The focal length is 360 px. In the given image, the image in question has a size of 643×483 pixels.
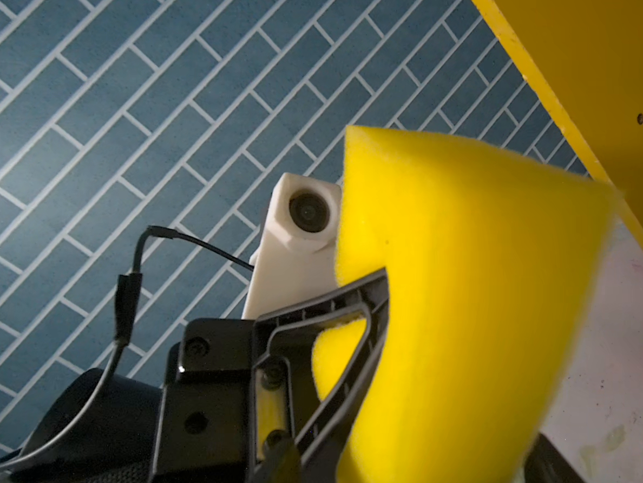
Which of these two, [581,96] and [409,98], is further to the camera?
[409,98]

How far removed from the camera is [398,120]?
1.792 feet

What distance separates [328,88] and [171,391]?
18.54 inches

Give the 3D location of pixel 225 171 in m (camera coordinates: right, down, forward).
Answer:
(-0.121, -0.087, 0.537)

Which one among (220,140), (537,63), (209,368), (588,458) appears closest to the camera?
(209,368)

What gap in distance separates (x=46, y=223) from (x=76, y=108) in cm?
13.3

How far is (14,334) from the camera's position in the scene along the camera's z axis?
0.543 meters

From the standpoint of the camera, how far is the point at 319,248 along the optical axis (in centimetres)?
16.7

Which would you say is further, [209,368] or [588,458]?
[588,458]

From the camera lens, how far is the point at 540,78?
6.48 inches

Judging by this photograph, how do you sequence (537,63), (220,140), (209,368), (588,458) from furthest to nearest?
1. (220,140)
2. (588,458)
3. (537,63)
4. (209,368)

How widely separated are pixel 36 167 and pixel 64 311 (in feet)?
0.541

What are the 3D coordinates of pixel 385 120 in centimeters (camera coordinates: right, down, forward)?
(10.1, -16.9, 54.5)

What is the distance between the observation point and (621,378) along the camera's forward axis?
1.110ft

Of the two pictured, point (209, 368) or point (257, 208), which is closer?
point (209, 368)

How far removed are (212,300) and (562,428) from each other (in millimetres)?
475

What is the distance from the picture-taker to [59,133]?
513 millimetres

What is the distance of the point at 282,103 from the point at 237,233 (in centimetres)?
18.0

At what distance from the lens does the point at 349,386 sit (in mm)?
94

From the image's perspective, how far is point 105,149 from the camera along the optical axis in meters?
0.520

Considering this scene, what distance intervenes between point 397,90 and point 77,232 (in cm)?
45.2

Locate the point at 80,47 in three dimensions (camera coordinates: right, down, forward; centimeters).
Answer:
(-26.7, -21.0, 50.2)

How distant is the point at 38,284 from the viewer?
53.7 cm
